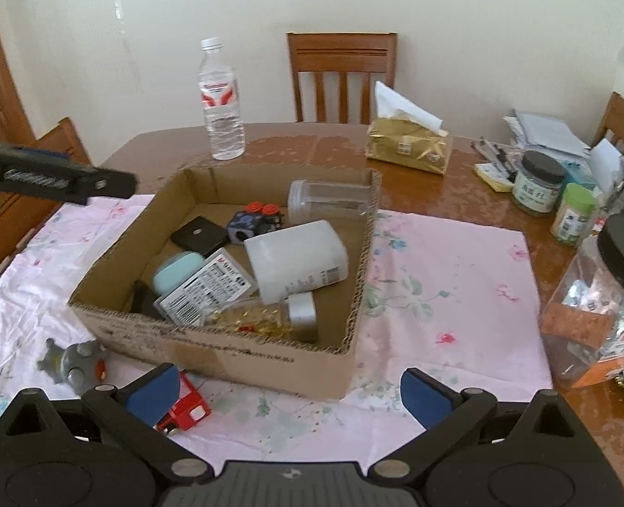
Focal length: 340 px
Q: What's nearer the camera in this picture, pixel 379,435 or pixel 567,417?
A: pixel 567,417
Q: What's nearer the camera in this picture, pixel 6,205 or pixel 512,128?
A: pixel 6,205
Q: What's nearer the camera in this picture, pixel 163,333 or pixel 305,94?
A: pixel 163,333
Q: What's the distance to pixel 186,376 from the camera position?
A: around 27.8 cm
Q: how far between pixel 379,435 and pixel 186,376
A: around 17.5 cm
